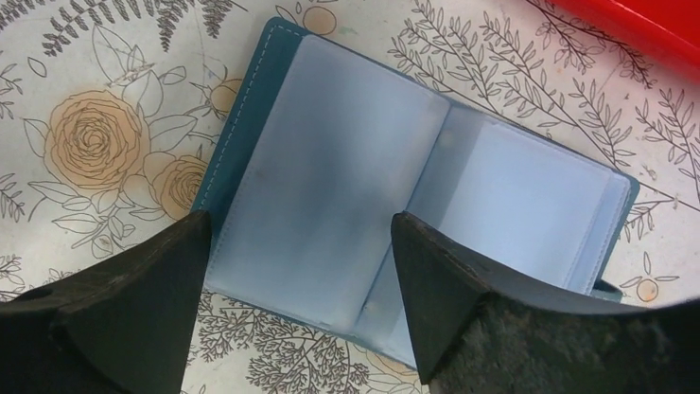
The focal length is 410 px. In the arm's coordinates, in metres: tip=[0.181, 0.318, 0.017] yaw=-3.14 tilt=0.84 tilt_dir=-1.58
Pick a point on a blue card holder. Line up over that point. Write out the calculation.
Blue card holder: at (350, 148)
Spot straight below the gripper: (300, 221)
Offset right in the image ~ 0.018 m
Offset up in the image ~ 0.027 m
Image right, in the arm's axes = (cos(yaw), sin(yaw)) = (cos(-3.14), sin(-3.14)) = (-1.000, -0.002)
Image up, in the arm's axes = (-sin(yaw), cos(yaw)) = (0.002, -1.000)
Move = offset right * image right + offset up * image up = 0.018 * (-1.000, -0.002) + 0.027 * (0.002, -1.000) = (-0.018, -0.027) m
Goal = tip + move = (0.181, 0.318) + (-0.018, -0.027) = (0.163, 0.291) m
Length of the move = sqrt((-0.018)**2 + (-0.027)**2) = 0.032 m
Lined up before the move (within 0.02 m)? 0.032 >= 0.02, so no
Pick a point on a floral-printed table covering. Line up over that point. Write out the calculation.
Floral-printed table covering: at (85, 36)
Spot straight below the gripper: (300, 221)
Offset right in the image ~ -0.082 m
Offset up in the image ~ 0.070 m
Image right, in the arm's axes = (cos(yaw), sin(yaw)) = (cos(-3.14), sin(-3.14)) = (-1.000, -0.002)
Image up, in the arm's axes = (-sin(yaw), cos(yaw)) = (0.002, -1.000)
Move = offset right * image right + offset up * image up = -0.082 * (-1.000, -0.002) + 0.070 * (0.002, -1.000) = (0.082, -0.070) m
Goal = tip + move = (0.181, 0.318) + (0.082, -0.070) = (0.263, 0.248) m
Length of the move = sqrt(0.082**2 + (-0.070)**2) = 0.108 m
Lined up before the move (within 0.02 m)? 0.108 >= 0.02, so no
